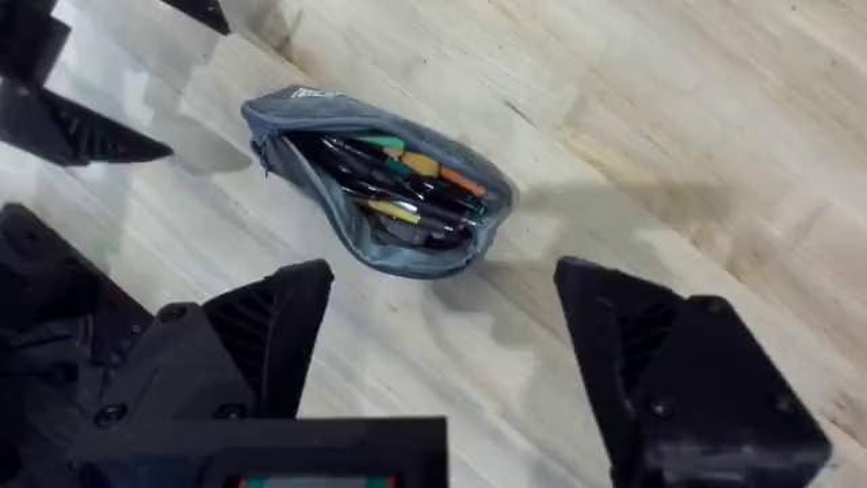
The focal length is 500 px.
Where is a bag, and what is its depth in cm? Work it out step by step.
Pixel: (379, 185)
Edge pixels: (244, 120), (490, 243)
Span in pixels = sqrt((490 - 244)**2 + (243 - 120)**2) = 275 px
Real span ~ 22.0 cm
Depth = focal length * real span / span in pixels = 500 * 22.0 / 275 = 40.0 cm
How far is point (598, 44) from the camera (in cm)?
41.6
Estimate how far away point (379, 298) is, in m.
0.465
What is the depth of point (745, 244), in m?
0.411
